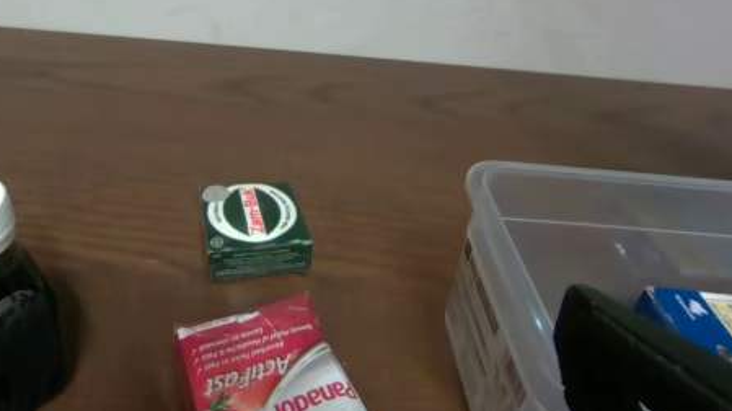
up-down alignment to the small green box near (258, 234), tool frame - down by 13 centimetres
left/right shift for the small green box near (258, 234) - left by 2 centimetres
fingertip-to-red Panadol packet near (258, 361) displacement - left by 1 centimetre, down by 12 centimetres and forward by 9 centimetres
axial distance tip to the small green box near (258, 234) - 19 centimetres
